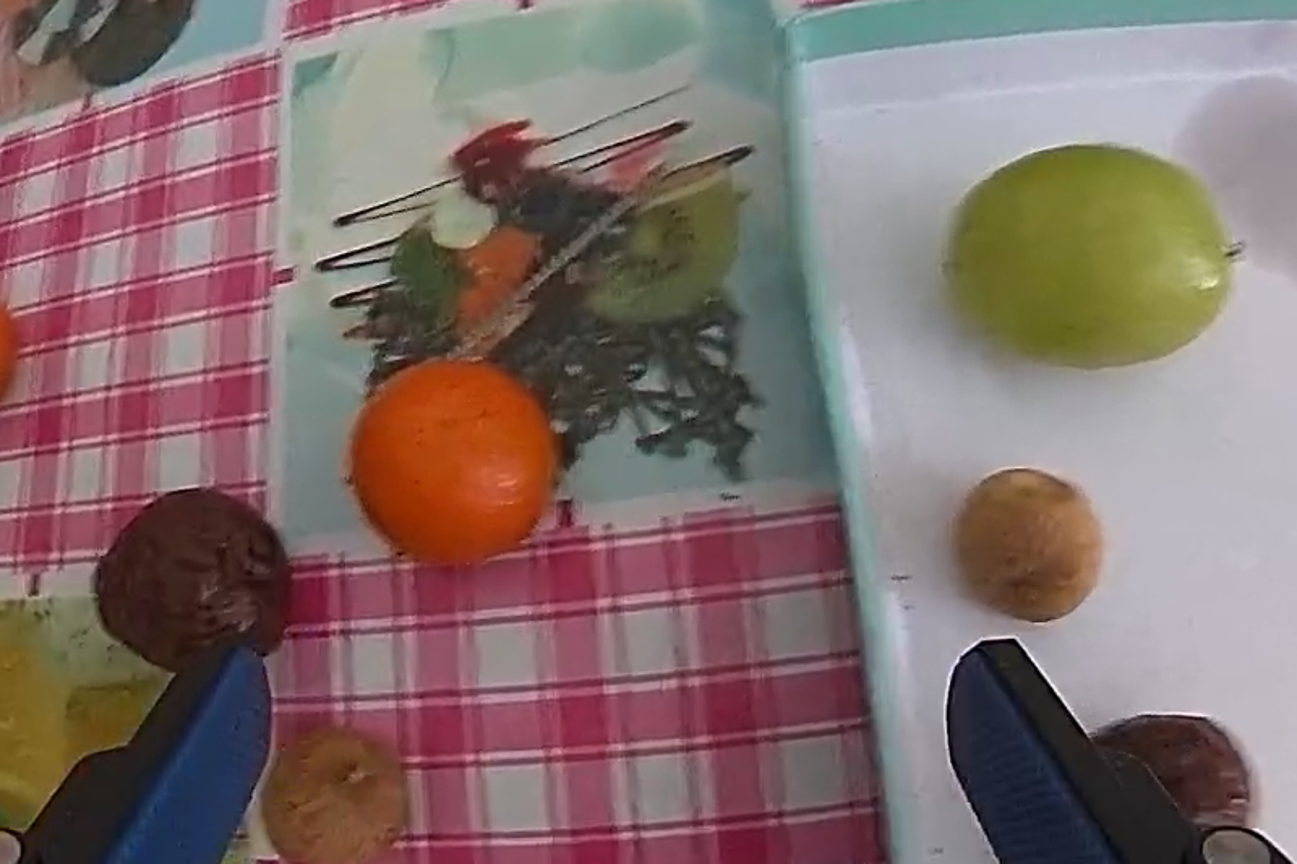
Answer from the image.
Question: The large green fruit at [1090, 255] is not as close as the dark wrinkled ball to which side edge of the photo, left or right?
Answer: Left

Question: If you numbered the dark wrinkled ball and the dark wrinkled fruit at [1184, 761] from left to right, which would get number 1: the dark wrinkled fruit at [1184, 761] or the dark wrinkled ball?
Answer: The dark wrinkled ball

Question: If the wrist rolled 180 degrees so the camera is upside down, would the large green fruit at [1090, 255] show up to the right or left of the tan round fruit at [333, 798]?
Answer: Left

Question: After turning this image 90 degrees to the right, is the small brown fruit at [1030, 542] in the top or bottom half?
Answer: Bottom

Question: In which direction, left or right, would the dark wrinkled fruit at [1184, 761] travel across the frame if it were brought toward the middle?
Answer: Left

